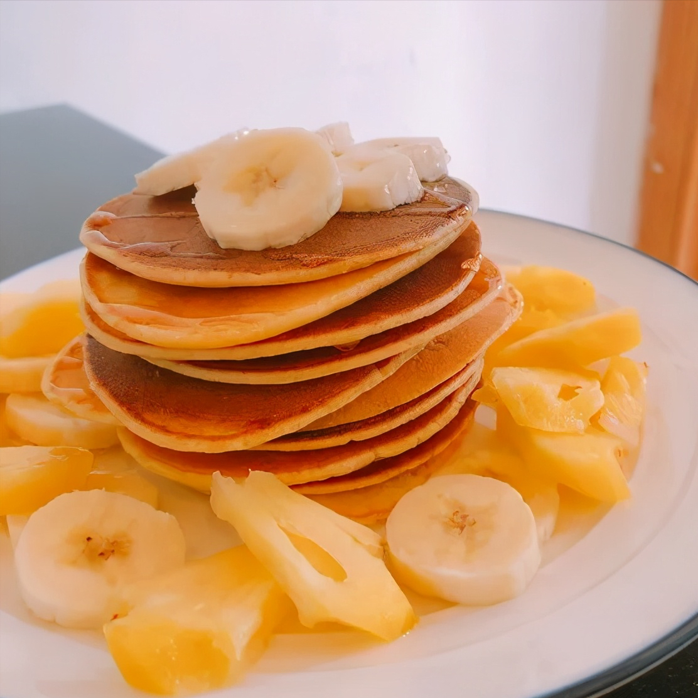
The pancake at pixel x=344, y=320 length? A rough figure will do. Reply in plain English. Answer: Maybe 8 centimeters.
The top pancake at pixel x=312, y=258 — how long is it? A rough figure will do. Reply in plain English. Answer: 9 centimeters.
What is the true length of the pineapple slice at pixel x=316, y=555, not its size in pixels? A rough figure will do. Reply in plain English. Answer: About 5 centimeters, I think.
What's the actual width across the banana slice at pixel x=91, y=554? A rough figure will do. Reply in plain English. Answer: Probably around 4 centimeters.
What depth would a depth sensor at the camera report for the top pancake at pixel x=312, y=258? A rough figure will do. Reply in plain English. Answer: Roughly 24 centimeters.
